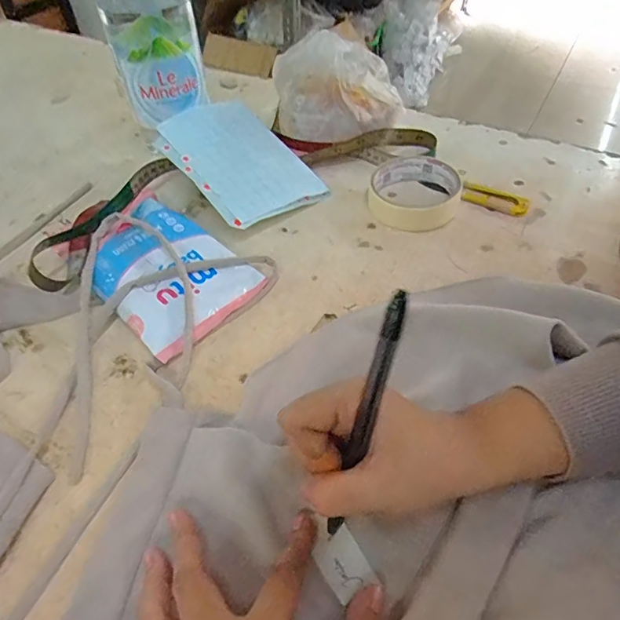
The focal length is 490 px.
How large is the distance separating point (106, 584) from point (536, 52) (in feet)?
8.113

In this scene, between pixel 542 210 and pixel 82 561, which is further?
pixel 542 210

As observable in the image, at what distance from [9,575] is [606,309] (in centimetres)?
41.2

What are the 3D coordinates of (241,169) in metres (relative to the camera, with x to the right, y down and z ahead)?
(-0.065, -0.133, 0.463)

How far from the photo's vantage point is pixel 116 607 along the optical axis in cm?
25.1

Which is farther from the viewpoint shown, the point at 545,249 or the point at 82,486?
the point at 545,249

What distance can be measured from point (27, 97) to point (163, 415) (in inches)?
20.98

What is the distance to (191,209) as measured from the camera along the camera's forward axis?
48.2 centimetres

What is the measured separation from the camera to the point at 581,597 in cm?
23.3

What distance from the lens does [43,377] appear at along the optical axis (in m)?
0.353

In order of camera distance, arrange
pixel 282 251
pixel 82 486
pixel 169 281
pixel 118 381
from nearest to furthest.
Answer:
pixel 82 486, pixel 118 381, pixel 169 281, pixel 282 251

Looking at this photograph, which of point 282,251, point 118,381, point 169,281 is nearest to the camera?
point 118,381

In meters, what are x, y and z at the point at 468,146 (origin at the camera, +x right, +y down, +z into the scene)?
(0.173, -0.179, 0.532)

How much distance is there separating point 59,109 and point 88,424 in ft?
1.552

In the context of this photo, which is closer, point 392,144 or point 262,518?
point 262,518

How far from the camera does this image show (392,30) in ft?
6.330

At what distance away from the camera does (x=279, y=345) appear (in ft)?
1.204

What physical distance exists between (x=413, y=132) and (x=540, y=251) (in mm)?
198

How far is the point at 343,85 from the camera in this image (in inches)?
18.83

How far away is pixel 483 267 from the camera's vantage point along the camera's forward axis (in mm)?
409

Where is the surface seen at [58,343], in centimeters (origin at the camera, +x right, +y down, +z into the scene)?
(-19.2, 2.5, 37.1)

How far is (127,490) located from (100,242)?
0.212m

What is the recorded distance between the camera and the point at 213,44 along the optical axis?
5.432 feet
